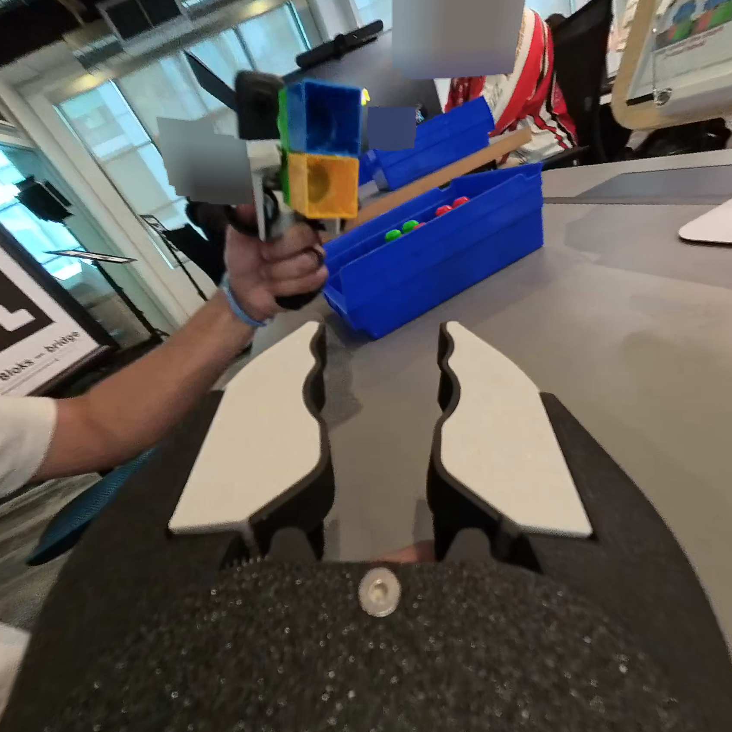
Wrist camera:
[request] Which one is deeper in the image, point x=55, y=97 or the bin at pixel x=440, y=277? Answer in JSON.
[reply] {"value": "point x=55, y=97"}
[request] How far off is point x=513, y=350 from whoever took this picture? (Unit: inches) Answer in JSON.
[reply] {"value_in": 11.9}
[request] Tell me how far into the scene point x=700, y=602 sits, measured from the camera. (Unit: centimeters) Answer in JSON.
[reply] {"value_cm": 5.1}
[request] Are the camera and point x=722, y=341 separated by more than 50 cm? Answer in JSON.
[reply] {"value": false}
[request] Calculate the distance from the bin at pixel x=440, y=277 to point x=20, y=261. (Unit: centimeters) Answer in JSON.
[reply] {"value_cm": 66.3}
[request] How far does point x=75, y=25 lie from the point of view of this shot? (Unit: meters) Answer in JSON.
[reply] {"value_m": 3.321}
